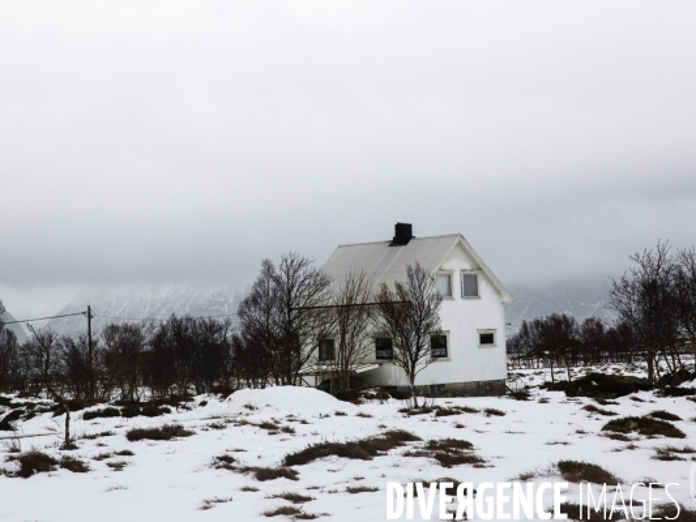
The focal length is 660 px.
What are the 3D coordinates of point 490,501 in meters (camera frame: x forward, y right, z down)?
(8.03, 1.73, 2.94)

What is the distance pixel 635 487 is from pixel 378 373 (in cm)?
2793

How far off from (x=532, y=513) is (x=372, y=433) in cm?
842

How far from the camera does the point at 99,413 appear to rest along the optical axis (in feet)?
79.4

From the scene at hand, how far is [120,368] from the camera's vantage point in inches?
2045

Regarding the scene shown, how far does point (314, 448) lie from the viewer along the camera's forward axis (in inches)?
487

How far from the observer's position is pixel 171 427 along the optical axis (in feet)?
57.5

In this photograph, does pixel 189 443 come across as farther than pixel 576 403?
No

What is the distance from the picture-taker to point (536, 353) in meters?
64.7

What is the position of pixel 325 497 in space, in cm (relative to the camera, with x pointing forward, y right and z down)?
(873, -30, 315)

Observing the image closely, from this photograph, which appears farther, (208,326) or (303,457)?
(208,326)

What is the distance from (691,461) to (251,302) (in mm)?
31722

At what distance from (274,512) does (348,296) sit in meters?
28.2

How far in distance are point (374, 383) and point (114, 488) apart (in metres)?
27.2

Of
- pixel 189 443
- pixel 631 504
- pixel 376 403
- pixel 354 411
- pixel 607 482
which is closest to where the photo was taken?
pixel 631 504

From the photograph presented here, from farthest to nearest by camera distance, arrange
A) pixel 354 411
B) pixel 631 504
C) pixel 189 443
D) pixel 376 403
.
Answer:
pixel 376 403, pixel 354 411, pixel 189 443, pixel 631 504

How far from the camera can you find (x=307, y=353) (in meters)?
38.0

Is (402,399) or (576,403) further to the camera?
(402,399)

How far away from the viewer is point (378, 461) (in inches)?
454

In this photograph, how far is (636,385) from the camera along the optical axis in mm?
28390

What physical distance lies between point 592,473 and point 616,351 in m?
74.6

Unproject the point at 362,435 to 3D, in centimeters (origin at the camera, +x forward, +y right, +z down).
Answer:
(1570, 34, 417)

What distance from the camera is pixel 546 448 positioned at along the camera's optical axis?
516 inches
